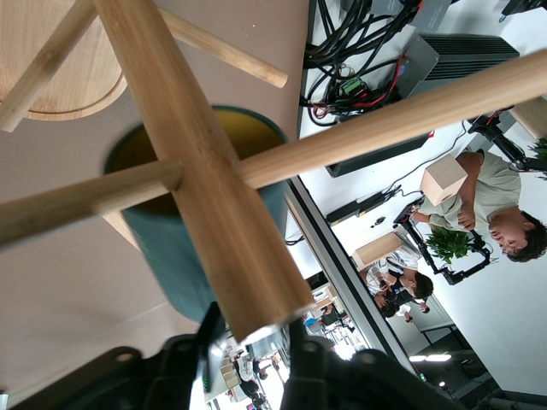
* **the cup @ x=163, y=248 camera range:** 13.5 cm
* **camera depth of point x=258, y=24:** 35.1 cm
* **camera depth of point x=149, y=93:** 11.4 cm
* **measured depth of point x=114, y=223:** 50.0 cm
